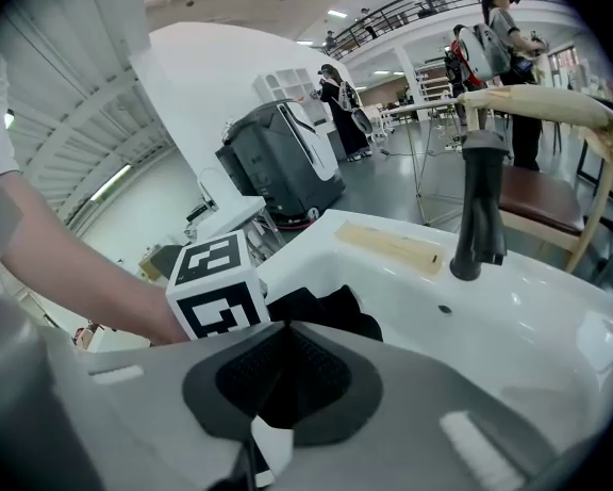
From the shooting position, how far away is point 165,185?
322.4cm

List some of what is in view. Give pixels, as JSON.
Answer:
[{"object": "white tag", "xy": [269, 447]}]

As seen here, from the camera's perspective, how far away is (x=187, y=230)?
151.6cm

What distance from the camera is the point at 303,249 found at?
0.380 m

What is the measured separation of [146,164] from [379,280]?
531.1 cm

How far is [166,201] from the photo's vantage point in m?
3.366

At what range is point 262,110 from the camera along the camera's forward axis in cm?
97.9

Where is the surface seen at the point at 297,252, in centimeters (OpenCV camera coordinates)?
(-2.1, 1.8, 37.9)

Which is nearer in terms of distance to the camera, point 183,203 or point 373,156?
point 373,156

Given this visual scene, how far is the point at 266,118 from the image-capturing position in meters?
1.010

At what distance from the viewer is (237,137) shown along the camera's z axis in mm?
1123

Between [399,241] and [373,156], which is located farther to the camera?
[373,156]

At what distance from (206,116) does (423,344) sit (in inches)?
109.42

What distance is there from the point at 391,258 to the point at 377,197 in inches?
51.53

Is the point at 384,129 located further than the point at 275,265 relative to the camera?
Yes

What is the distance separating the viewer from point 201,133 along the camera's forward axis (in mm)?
1160

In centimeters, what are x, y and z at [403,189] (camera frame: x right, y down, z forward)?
(87.9, -50.0, 131.5)

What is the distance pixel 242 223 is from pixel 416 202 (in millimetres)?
1254
